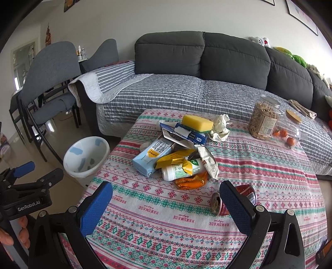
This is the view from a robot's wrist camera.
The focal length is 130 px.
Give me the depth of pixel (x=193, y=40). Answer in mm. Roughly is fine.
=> 734 millimetres.
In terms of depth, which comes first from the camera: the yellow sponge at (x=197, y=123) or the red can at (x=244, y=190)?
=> The red can.
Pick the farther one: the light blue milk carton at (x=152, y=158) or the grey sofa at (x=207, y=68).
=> The grey sofa.
